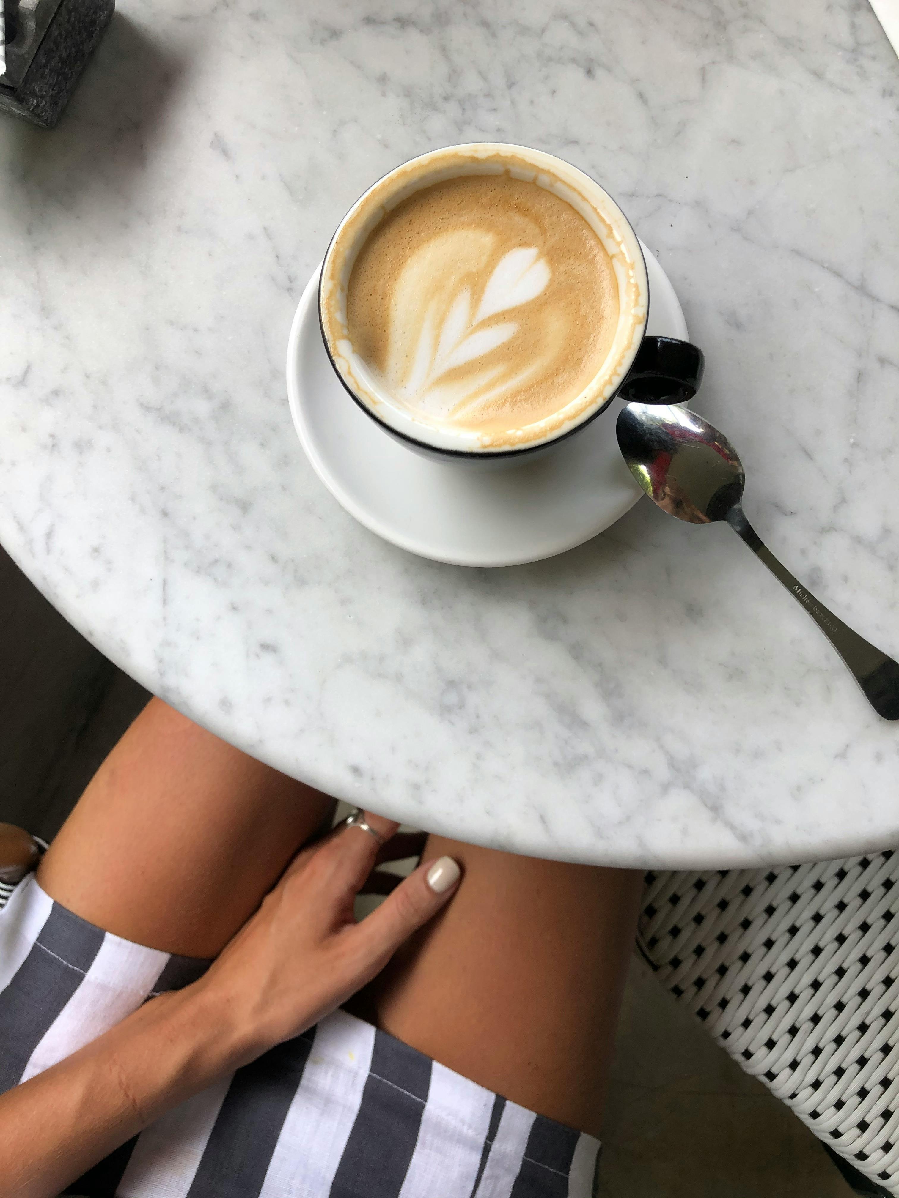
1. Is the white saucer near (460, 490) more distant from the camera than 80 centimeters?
Nope
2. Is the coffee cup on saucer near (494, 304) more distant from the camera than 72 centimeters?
Nope
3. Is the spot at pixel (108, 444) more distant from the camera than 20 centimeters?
Yep
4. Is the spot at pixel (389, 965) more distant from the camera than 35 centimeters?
Yep
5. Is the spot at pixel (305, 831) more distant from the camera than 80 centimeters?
Nope
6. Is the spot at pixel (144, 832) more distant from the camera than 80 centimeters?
Nope
